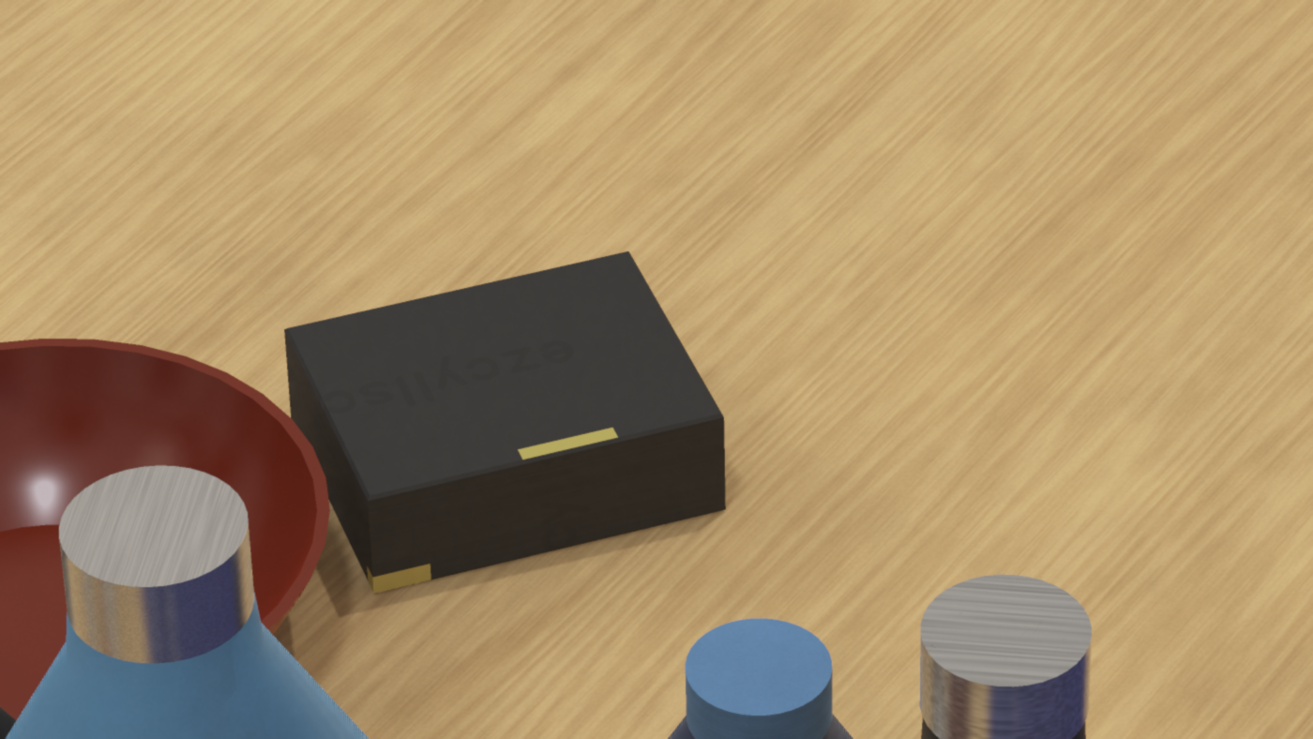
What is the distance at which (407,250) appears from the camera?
1.500m

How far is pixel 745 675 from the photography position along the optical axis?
3.912 ft

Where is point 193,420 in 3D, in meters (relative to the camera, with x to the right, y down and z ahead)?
(-0.111, 0.012, 1.407)

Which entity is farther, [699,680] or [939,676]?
[699,680]

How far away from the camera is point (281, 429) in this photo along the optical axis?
4.554 feet

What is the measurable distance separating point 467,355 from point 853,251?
5.01 inches

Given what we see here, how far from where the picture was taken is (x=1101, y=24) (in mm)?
1572

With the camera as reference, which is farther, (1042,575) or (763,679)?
(1042,575)

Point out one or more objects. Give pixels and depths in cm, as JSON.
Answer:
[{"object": "box", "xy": [505, 420], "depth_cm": 139.7}]

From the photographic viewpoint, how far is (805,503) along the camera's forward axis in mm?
1417

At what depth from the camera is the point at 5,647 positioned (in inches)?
54.15

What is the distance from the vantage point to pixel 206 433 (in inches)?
55.32

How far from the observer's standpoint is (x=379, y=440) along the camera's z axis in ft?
4.566

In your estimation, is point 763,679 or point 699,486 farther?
point 699,486

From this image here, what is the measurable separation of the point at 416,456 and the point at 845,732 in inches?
8.14

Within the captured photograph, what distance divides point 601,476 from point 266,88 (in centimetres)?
21.0

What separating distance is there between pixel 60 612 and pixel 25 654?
0.053ft

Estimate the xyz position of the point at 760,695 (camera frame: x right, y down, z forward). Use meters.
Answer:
(0.021, 0.066, 1.188)
